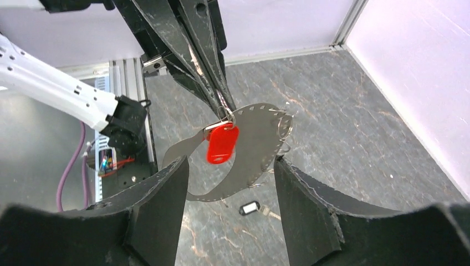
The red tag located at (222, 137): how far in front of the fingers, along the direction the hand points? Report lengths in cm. 2.9 centimetres more.
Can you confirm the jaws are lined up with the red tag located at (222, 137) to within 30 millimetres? yep
